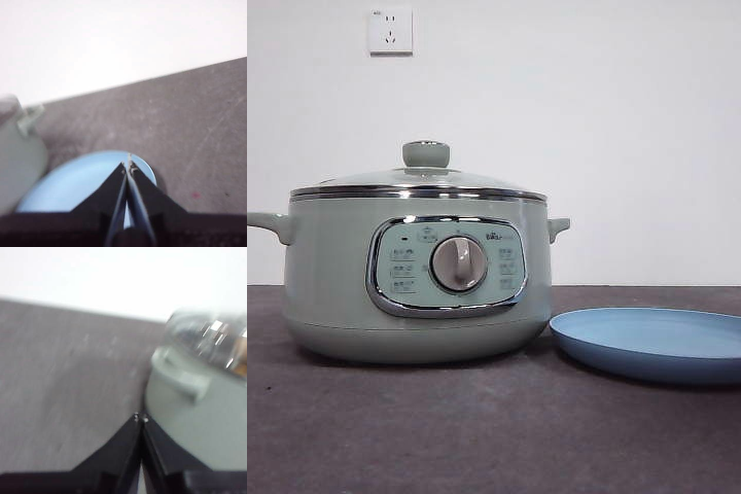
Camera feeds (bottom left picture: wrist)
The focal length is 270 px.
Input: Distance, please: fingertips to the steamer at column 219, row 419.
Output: My estimate: 6.2 in.
